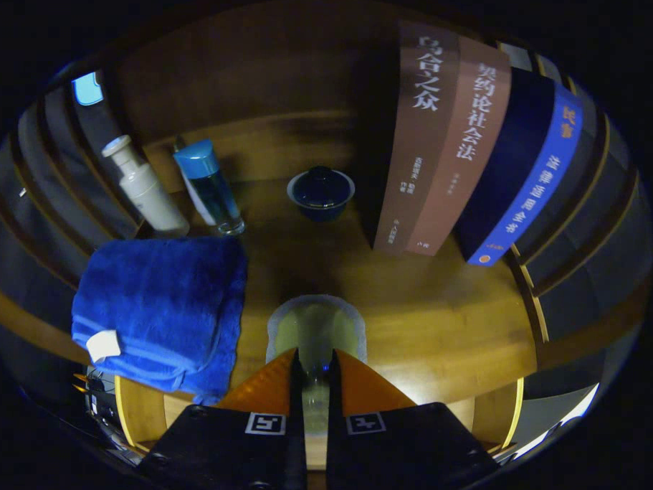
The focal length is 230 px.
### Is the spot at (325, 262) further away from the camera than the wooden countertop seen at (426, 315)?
yes

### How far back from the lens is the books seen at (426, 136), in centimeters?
approx. 13 cm

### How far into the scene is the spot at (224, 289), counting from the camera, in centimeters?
approx. 19 cm

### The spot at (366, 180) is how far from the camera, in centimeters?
approx. 34 cm

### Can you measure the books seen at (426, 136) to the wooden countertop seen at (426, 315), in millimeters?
approx. 179 mm

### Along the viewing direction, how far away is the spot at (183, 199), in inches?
approx. 13 in

